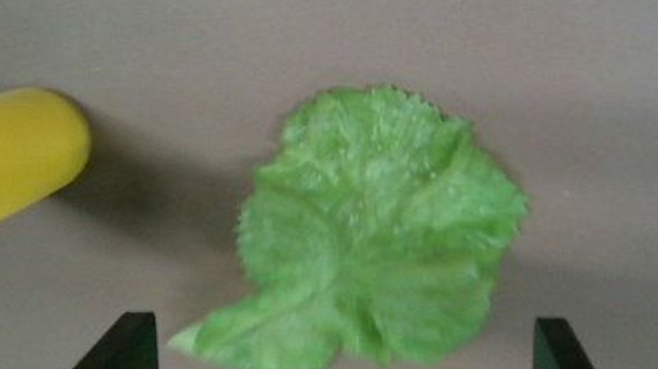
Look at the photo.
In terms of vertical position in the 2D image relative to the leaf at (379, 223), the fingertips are further down.
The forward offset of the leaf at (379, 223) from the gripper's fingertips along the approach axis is 4 in.
